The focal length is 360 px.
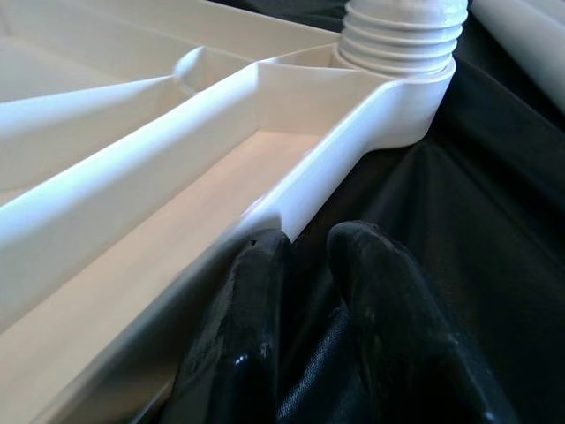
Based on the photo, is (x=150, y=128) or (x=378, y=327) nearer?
(x=378, y=327)

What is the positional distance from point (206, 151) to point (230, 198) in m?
0.023

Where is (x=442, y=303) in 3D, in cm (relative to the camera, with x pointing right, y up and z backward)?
(2.8, -1.7, -6.3)

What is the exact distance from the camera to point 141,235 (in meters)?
0.133

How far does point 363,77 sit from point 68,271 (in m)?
0.133

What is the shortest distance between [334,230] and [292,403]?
0.143 feet

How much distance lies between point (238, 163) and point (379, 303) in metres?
0.112

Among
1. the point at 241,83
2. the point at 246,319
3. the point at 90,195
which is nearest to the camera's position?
the point at 246,319

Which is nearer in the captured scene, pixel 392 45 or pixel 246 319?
pixel 246 319

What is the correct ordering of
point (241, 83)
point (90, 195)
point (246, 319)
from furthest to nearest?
1. point (241, 83)
2. point (90, 195)
3. point (246, 319)

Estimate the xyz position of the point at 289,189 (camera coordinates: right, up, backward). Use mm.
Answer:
(1, 5, -99)

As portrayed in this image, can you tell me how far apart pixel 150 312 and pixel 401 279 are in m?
0.050

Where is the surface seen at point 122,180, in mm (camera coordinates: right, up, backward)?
(-54, 9, -119)

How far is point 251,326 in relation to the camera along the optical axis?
60 millimetres

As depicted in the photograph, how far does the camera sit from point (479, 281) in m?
0.123

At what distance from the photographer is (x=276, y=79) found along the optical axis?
0.162 metres

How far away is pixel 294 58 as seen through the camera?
0.169 m

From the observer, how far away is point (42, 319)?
0.108 m

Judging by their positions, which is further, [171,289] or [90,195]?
[90,195]

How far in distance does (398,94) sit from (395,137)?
0.076ft

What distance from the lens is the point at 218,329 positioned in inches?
2.38

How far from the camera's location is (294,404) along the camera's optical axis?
3.43 inches

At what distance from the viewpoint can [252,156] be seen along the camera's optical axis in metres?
0.168
